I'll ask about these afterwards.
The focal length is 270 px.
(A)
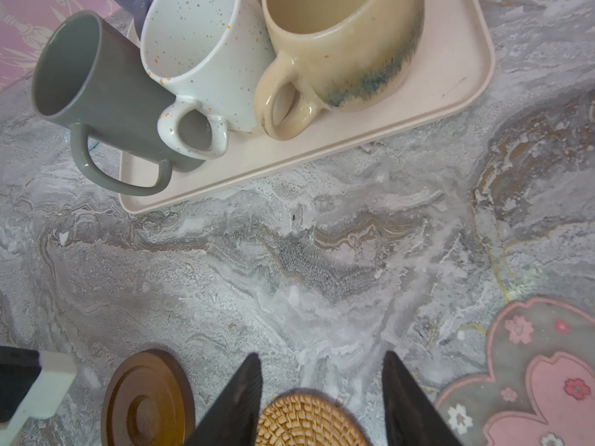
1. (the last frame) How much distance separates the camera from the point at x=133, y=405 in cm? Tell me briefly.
27.7 centimetres from the camera.
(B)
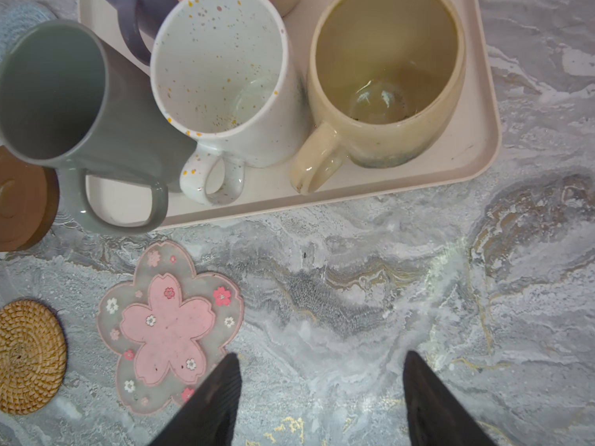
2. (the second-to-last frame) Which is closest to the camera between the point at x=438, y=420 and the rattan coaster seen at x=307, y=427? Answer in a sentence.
The nearer one is the point at x=438, y=420.
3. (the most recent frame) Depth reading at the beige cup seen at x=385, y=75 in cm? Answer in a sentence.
The depth is 21.3 centimetres.
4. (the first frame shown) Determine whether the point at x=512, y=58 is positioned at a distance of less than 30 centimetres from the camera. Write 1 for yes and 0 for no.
1
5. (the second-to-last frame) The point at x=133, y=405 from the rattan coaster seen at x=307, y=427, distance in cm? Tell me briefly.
Looks like 18.5 centimetres.
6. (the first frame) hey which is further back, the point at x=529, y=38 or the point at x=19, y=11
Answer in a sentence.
That would be the point at x=19, y=11.
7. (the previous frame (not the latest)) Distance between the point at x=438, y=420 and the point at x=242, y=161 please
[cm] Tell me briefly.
approx 24.2 centimetres
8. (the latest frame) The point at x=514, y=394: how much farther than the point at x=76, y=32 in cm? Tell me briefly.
Roughly 3.4 centimetres.
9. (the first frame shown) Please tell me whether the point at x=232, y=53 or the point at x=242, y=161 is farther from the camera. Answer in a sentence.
The more distant is the point at x=242, y=161.
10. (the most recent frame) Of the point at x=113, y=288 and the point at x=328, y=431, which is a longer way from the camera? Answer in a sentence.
The point at x=113, y=288 is the farther one.
